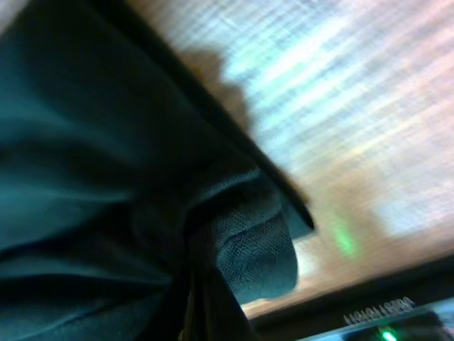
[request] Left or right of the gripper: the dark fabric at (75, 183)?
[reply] Should be left.
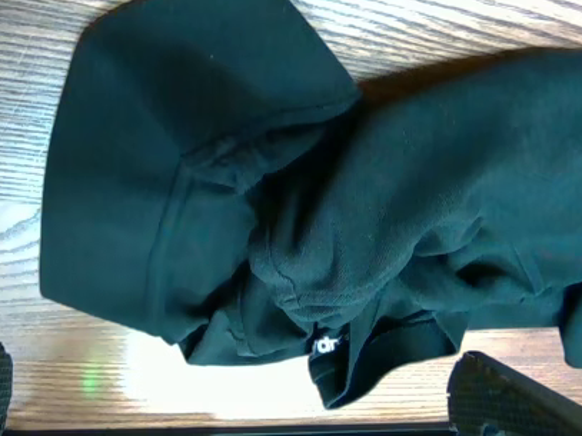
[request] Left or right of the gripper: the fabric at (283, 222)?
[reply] Should be right.
